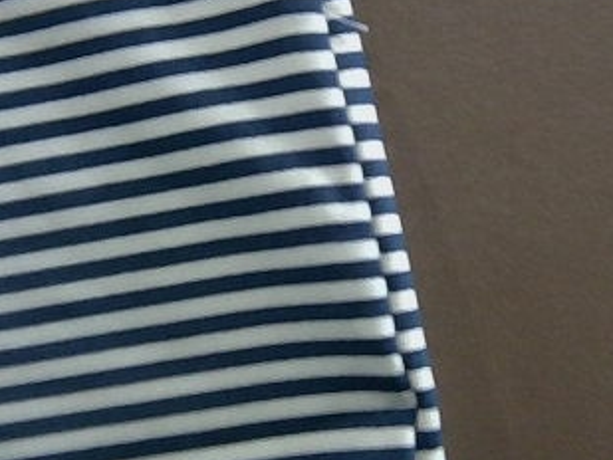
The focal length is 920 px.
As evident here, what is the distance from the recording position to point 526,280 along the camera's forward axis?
15.1 cm

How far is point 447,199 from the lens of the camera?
0.503 ft

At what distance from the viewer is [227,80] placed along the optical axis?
15.6cm

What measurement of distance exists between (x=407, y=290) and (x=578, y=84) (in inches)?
1.77

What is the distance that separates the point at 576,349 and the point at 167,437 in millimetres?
69

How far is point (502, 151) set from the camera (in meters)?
0.15

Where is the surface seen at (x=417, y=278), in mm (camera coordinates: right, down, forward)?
(19, 8, 154)

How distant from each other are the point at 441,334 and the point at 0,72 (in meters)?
0.09

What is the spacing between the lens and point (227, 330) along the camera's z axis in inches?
6.11

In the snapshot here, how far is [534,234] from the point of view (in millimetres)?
151

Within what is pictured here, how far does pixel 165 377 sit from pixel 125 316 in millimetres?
12

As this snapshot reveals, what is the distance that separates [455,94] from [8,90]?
7.7 centimetres

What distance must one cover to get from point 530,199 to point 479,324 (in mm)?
23

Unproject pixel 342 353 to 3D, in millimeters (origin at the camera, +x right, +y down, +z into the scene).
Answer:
(6, 20, 152)

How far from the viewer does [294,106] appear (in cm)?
15.4

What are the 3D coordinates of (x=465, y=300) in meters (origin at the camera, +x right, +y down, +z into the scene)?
(0.027, 0.012, 0.153)

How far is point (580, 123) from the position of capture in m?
0.15

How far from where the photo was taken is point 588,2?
0.492 feet
